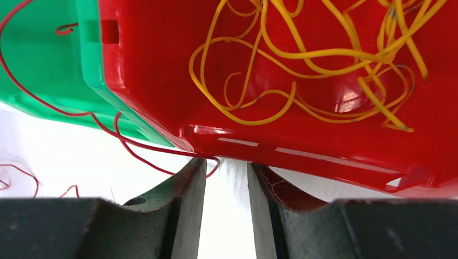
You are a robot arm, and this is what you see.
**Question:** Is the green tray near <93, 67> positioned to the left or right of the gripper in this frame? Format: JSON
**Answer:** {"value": "left"}

